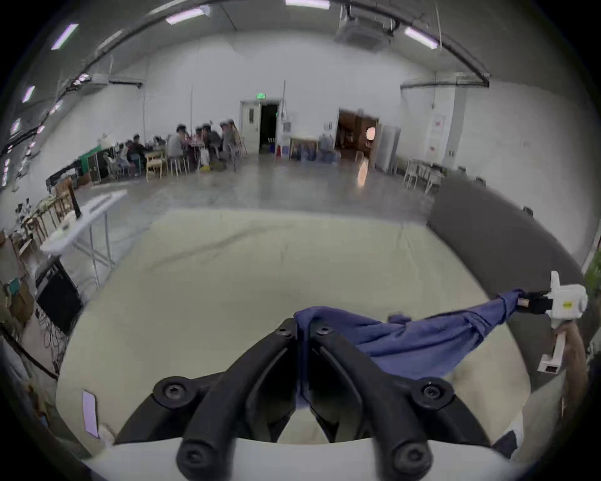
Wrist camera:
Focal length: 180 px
1. Who's closer to the camera, the spot at pixel (318, 162) or the spot at pixel (401, 227)? Answer in a sentence.
Of the spot at pixel (318, 162) and the spot at pixel (401, 227), the shallower in depth is the spot at pixel (401, 227).
2. From this vantage point, how far off is the spot at pixel (301, 179) in m? No need to be exact. Answer in a sentence.
The camera is separated from the spot at pixel (301, 179) by 3.7 m.
3. depth from camera for the spot at pixel (419, 279)
Report lengths in m. No need to be exact. Answer in a sentence.
The z-distance from the camera to the spot at pixel (419, 279) is 0.7 m.
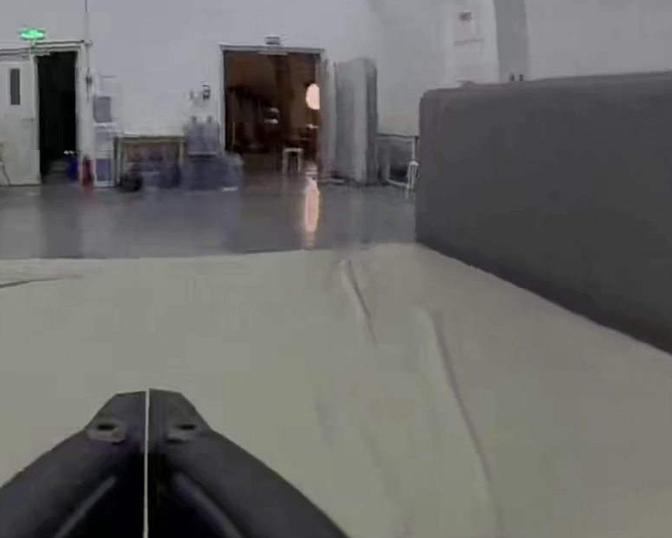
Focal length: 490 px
4. Who's closer to the camera, the spot at pixel (276, 131) or the spot at pixel (380, 444)? Answer in a sentence.
Of the spot at pixel (276, 131) and the spot at pixel (380, 444), the shallower in depth is the spot at pixel (380, 444).
5. From this vantage point, how far off is the spot at pixel (534, 39) in m? No need to be exact. Answer in a sentence.
The camera is separated from the spot at pixel (534, 39) by 7.2 m.
6. depth from camera for the spot at pixel (514, 190)
Report lengths in m. No need to be exact. Answer in a sentence.
The z-distance from the camera to the spot at pixel (514, 190) is 1.2 m.
